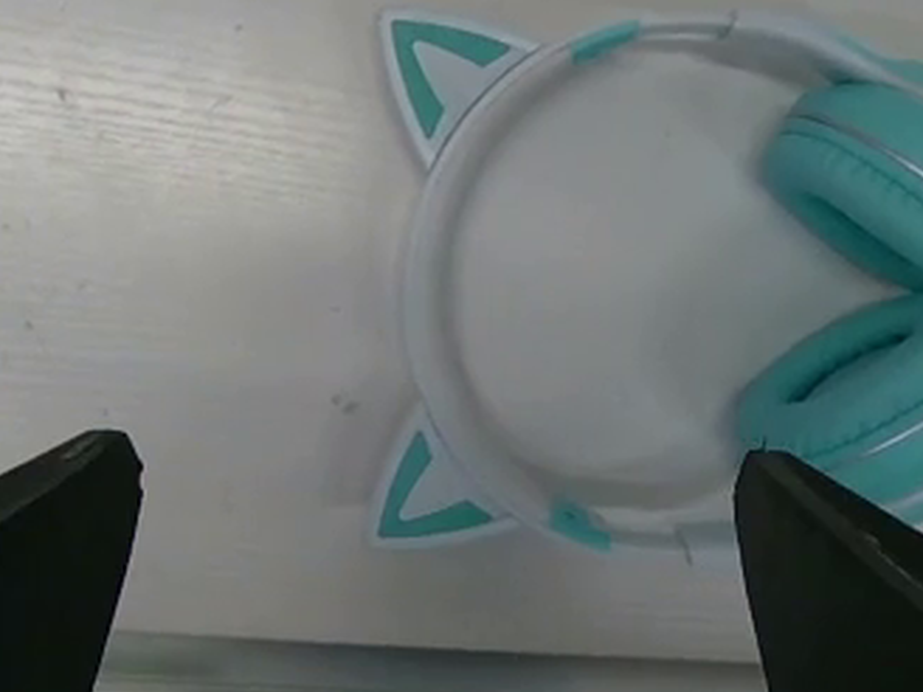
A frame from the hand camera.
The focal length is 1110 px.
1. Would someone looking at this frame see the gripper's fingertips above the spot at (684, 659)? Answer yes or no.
Yes.
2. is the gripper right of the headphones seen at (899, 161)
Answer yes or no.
No
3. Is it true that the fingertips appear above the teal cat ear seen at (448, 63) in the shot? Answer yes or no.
No.
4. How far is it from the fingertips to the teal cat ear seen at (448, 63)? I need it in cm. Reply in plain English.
The distance separating the teal cat ear seen at (448, 63) from the fingertips is 22.0 cm.
